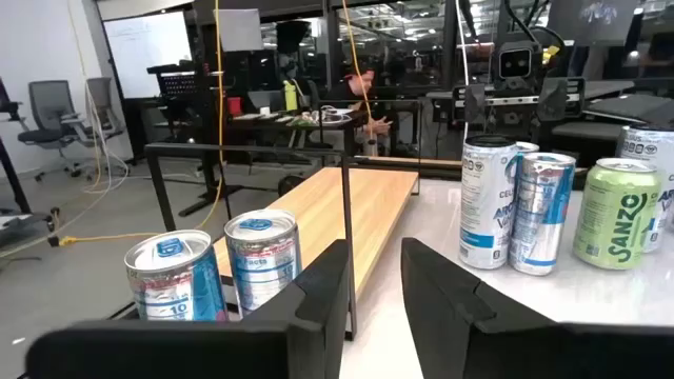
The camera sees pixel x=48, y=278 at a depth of 2.00 metres.
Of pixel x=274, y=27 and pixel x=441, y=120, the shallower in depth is pixel x=441, y=120.
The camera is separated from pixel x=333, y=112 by 2.44 metres.
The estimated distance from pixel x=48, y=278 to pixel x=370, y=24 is 3.25 metres.
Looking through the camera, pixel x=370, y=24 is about 3.34 metres away.
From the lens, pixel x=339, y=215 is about 0.47 metres away.
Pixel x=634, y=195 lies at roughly 0.36 metres from the camera.
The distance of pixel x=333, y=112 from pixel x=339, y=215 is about 2.06 metres.
